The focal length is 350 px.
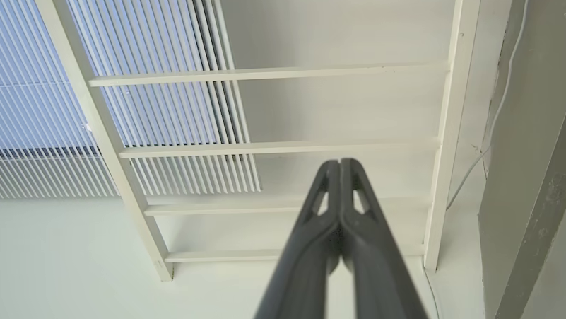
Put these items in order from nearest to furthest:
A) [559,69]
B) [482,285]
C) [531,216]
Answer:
[559,69]
[531,216]
[482,285]

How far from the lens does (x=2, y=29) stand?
3.399 feet

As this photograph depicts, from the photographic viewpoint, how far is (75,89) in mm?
840

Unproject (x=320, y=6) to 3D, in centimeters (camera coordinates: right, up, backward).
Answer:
(10.1, 40.6, -89.2)

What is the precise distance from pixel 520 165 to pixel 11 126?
1.525 meters

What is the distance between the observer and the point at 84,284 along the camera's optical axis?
1.226 metres

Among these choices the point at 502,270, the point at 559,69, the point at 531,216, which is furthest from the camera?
the point at 502,270

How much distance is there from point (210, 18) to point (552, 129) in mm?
771

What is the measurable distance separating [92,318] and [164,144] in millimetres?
627

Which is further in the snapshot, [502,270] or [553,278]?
[502,270]

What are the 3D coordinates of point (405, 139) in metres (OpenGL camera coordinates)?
(0.298, 0.047, -0.806)

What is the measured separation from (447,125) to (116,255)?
1.116m

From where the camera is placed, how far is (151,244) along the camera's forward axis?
1094 millimetres

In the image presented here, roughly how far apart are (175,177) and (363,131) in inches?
23.18

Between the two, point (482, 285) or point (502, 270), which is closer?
point (502, 270)

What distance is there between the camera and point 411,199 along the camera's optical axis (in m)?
0.914

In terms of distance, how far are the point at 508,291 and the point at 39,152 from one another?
1.516 meters

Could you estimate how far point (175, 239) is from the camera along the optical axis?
1157 mm

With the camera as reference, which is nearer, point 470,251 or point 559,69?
point 559,69

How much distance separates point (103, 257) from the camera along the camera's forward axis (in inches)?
48.91

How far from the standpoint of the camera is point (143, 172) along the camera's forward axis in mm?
1082

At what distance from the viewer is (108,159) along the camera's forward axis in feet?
3.076

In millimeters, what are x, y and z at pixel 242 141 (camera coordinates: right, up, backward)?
(-107, 52, -984)
